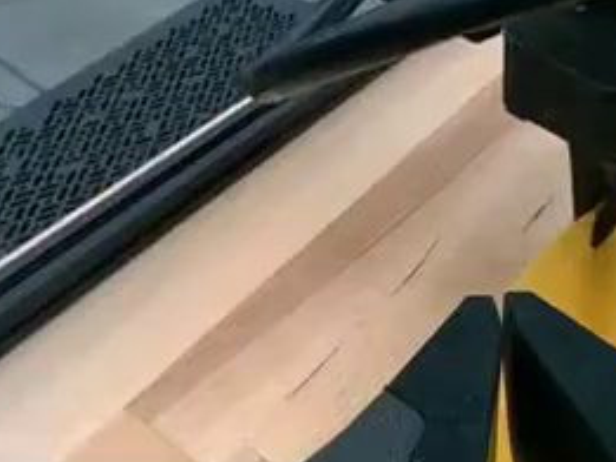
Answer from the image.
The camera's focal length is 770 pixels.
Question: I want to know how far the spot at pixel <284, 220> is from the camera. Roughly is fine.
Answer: It's roughly 35 cm from the lens.

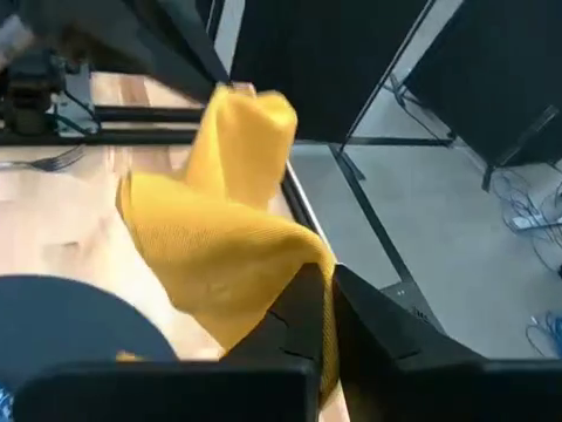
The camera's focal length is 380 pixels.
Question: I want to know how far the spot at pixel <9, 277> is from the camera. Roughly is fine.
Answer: It's roughly 43 cm from the lens.

